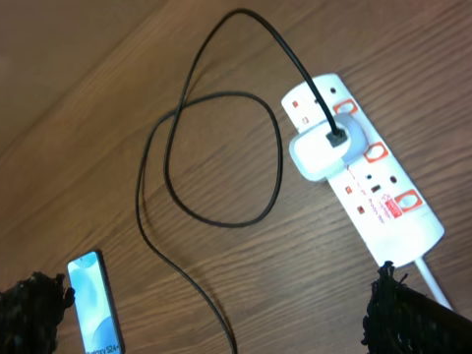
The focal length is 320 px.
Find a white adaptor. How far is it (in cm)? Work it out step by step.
Pixel: (399, 226)
Edge pixels: (348, 214), (405, 174)
Apparent size = √((405 − 348)² + (214 − 174)²) = 70 px
Real size ≈ 6.4 cm
Distance = focal length × real size ÷ apparent size = 320 × 6.4 ÷ 70 = 29.3 cm
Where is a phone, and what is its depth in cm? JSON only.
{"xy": [101, 338], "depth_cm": 46.9}
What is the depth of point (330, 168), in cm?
29.8
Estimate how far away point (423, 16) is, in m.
0.323
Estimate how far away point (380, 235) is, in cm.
30.0
